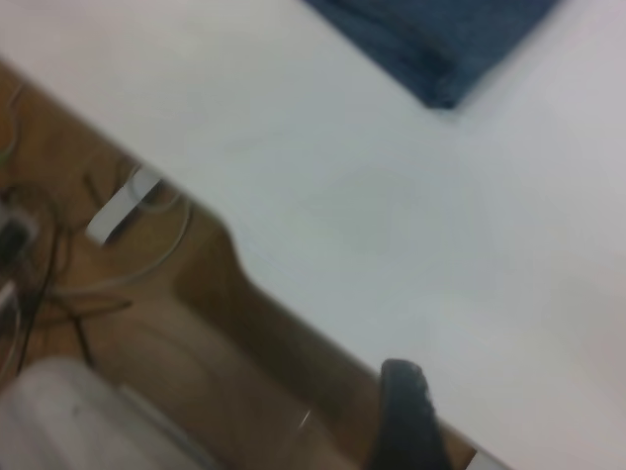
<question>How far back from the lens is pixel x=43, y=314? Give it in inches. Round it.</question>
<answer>Roughly 53 inches</answer>
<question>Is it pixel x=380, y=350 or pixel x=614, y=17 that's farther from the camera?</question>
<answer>Pixel x=614, y=17</answer>
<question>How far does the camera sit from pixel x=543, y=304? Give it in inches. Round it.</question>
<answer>Roughly 15 inches</answer>
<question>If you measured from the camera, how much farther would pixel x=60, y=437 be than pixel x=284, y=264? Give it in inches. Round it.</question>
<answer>Roughly 9 inches</answer>
